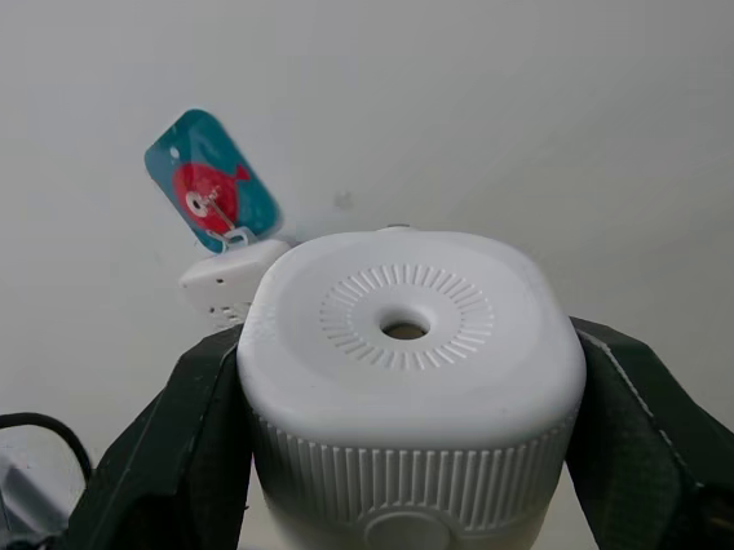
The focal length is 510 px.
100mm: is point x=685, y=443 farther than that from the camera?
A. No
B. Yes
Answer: A.
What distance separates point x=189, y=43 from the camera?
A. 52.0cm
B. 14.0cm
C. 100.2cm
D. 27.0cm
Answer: D.
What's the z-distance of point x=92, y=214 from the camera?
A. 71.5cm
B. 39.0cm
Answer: B.
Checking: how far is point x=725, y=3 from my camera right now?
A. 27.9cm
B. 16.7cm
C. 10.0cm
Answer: B.
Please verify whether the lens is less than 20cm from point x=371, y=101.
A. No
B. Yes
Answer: A.
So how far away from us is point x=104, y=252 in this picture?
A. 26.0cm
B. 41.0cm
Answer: B.
